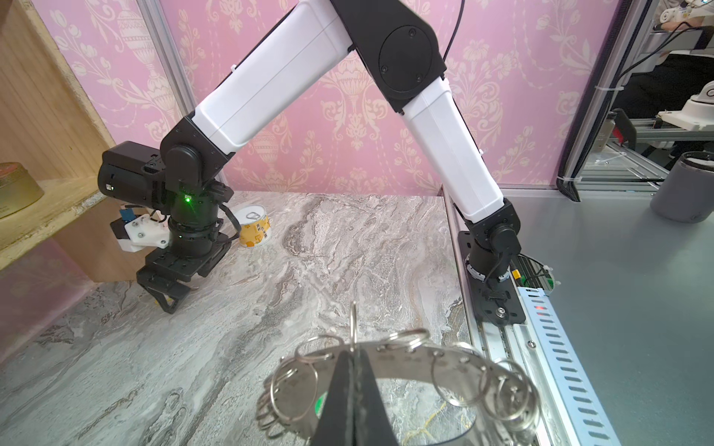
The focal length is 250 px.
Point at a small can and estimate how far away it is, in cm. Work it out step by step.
Pixel: (251, 216)
Edge pixels: (241, 228), (269, 223)
Apparent size = √((269 − 241)² + (228 − 223)²) = 28 px
Physical size ≈ 5.9 cm
Distance from the camera = focal length × physical size / apparent size = 250 × 5.9 / 28 = 52.7 cm
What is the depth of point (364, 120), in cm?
66.8
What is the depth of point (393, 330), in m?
0.385
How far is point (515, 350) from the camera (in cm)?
34.7
